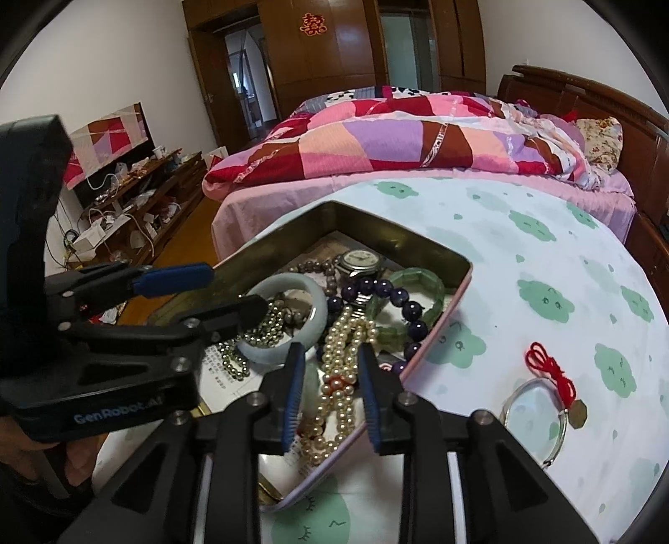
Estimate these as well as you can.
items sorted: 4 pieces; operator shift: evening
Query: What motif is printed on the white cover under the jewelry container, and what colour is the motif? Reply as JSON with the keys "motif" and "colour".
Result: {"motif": "clouds", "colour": "green"}
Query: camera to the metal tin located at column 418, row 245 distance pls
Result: approximately 19.1 centimetres
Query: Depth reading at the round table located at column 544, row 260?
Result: approximately 19.8 centimetres
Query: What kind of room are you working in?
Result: You are working in a bedroom, with a bed just beyond the table.
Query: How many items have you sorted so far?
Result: 4 pieces
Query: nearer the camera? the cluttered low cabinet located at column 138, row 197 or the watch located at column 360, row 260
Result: the watch
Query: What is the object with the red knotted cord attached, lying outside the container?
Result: It is a silver-coloured bangle with a red cord and a small charm on it.
